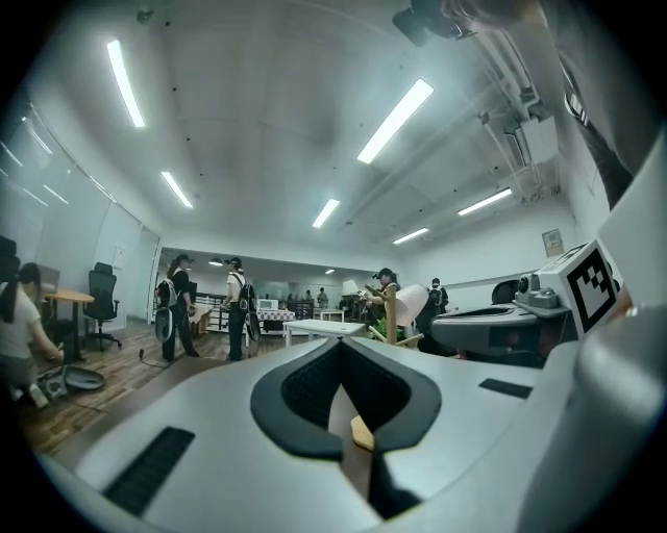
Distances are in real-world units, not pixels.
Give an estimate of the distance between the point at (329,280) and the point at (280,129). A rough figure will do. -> I get 16 feet.
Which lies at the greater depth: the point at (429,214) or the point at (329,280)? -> It would be the point at (329,280).
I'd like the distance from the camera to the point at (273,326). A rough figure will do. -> Roughly 13 feet from the viewpoint.
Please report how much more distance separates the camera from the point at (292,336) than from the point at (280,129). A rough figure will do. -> 6 feet more distance.
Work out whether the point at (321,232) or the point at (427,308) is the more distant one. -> The point at (321,232), I'd say.
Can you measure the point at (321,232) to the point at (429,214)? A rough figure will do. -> Straight line: 11 feet.
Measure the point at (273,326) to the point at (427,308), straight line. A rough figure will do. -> They're about 13 feet apart.
